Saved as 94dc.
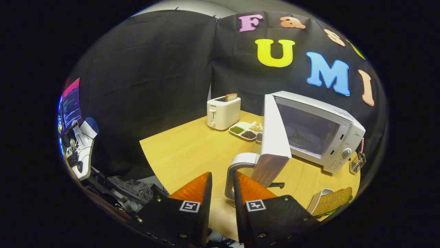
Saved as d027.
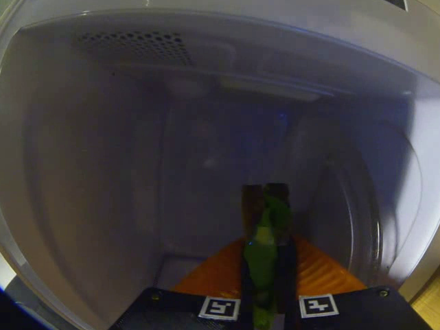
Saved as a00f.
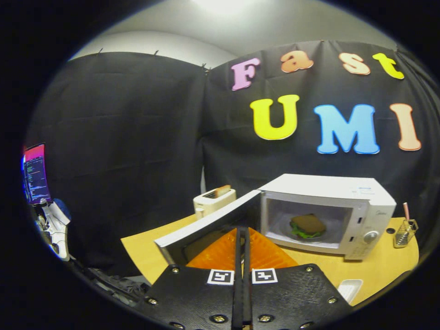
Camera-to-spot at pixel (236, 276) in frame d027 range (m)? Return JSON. {"answer_m": 0.097}
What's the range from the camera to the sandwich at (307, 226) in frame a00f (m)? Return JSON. {"answer_m": 0.396}
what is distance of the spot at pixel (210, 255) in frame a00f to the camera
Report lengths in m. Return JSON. {"answer_m": 0.091}
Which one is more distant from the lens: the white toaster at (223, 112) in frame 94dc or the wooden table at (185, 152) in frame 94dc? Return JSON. {"answer": "white toaster"}
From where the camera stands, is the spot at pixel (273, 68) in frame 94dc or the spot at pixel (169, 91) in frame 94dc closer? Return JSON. {"answer": "spot at pixel (273, 68) in frame 94dc"}
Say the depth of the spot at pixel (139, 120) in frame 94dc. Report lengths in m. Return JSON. {"answer_m": 0.730}
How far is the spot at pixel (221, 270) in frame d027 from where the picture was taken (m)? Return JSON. {"answer_m": 0.104}
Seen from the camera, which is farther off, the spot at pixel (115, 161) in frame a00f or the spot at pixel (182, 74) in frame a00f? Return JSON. {"answer": "spot at pixel (182, 74) in frame a00f"}
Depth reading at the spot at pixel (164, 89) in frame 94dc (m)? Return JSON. {"answer_m": 0.784}
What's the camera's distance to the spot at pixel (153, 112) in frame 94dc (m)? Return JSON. {"answer_m": 0.808}
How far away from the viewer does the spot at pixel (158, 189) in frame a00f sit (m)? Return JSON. {"answer_m": 1.004}
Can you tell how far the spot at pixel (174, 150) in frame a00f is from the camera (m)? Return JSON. {"answer_m": 1.075}
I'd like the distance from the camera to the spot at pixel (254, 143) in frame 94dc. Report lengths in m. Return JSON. {"answer_m": 0.513}
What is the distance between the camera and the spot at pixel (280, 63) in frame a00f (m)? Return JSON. {"answer_m": 0.735}
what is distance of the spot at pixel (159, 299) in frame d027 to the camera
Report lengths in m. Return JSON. {"answer_m": 0.072}
